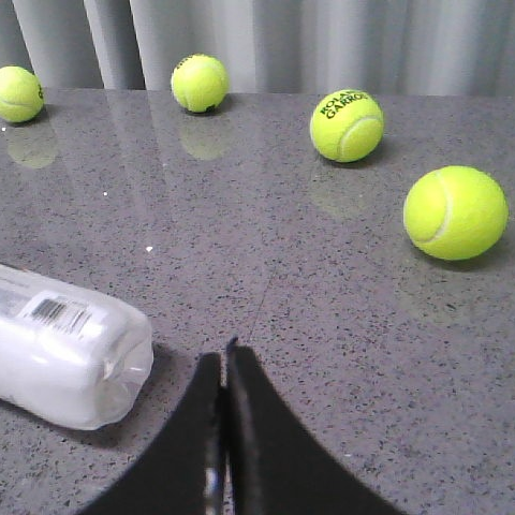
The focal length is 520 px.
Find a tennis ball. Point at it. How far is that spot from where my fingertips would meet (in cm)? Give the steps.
Where the fingertips would meet: at (228, 389), depth ≈ 11.7 cm
Tennis ball: at (346, 126), depth ≈ 47.0 cm
Forward = object depth - fingertip depth = 47.0 - 11.7 = 35.3 cm
Right of the fingertips ≈ 10.7 cm
Down from the fingertips ≈ -13.9 cm
Straight-line distance = √(forward² + right² + down²) = √(35.3² + 10.7² + (-13.9)²) = 39.4 cm
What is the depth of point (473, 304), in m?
0.341
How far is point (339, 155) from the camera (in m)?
0.487
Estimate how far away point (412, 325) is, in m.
0.331
